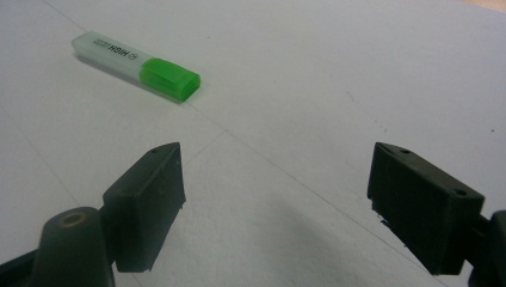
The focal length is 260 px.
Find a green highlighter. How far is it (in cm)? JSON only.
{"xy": [156, 73], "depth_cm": 18.9}
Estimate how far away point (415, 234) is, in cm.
7.6
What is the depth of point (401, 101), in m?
0.196
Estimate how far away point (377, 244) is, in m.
0.134
